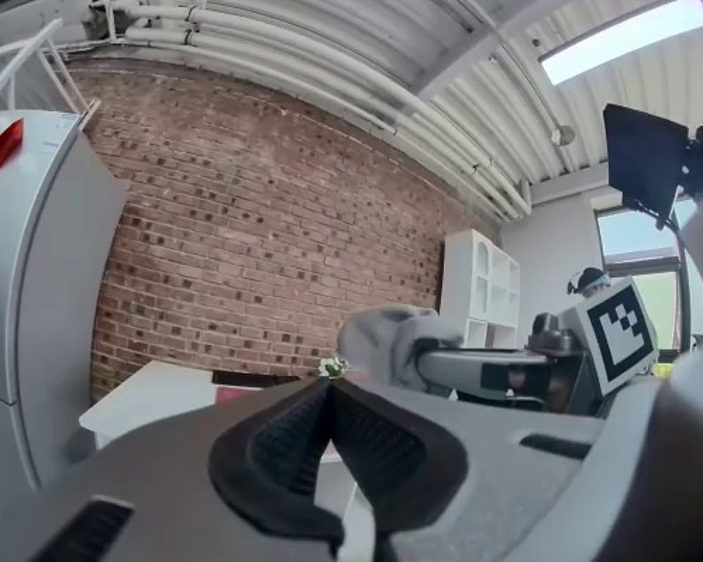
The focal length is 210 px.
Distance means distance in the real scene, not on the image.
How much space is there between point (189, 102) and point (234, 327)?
1371 millimetres

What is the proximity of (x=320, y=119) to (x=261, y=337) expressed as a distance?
1.49m

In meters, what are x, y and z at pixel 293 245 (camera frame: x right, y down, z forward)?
(-0.317, -0.195, 1.127)

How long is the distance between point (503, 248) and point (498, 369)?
2.95m

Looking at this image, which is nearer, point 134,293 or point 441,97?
point 134,293

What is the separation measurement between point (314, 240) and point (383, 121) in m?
1.06

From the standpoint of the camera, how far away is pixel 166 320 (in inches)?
30.61

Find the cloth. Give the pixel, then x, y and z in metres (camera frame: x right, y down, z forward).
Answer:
(382, 341), at (0.032, 0.061, 0.211)

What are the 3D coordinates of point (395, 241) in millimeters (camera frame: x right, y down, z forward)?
(317, -284, 1510)

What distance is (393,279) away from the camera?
1.48 meters

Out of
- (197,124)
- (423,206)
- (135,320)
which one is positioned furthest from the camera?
(423,206)

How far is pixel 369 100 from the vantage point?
3.765ft

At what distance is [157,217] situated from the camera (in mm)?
760

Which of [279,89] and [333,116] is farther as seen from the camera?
[333,116]

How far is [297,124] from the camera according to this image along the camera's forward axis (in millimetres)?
1169

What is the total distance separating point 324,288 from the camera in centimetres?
121.2

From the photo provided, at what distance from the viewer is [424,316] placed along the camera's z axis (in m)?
0.19

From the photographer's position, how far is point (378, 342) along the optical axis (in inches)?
8.42
